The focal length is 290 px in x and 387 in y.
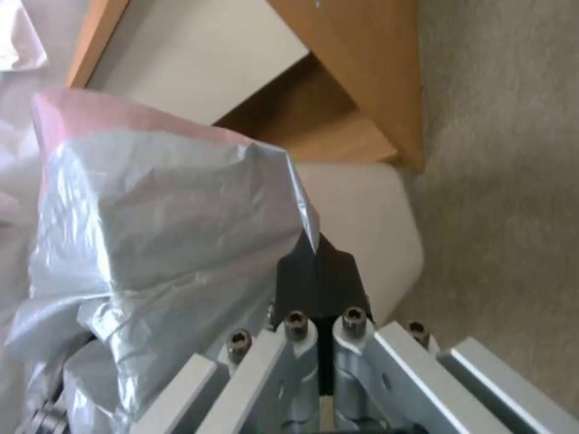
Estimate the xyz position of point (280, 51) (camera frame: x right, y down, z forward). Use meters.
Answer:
(-0.009, -0.129, 0.303)

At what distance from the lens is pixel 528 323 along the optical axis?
13.54 inches

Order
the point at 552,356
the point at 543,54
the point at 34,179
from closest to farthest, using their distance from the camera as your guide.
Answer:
the point at 552,356 < the point at 543,54 < the point at 34,179

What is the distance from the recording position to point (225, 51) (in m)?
0.308

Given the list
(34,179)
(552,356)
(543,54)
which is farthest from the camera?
(34,179)

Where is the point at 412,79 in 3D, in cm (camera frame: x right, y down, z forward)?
(20.5, -17.3, 48.5)

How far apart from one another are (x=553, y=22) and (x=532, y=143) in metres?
0.132

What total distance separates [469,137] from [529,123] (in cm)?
7.1

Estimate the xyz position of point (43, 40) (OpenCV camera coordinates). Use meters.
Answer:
(-0.418, -0.227, 0.496)

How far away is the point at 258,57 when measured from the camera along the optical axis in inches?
12.26

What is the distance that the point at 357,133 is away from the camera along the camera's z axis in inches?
19.80

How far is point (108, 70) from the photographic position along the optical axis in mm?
344

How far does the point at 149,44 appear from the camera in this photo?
30.7 cm

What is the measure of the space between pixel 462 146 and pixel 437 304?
7.23 inches

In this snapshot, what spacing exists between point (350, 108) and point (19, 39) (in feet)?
1.812

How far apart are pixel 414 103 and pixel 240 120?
0.394 meters

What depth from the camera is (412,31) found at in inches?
20.46

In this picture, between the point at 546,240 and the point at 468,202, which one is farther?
the point at 468,202

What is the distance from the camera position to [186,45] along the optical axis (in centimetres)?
30.5

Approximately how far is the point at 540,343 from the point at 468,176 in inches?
7.23

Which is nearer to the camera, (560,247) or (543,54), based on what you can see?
(560,247)

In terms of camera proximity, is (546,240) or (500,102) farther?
(500,102)

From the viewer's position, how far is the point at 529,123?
15.28 inches
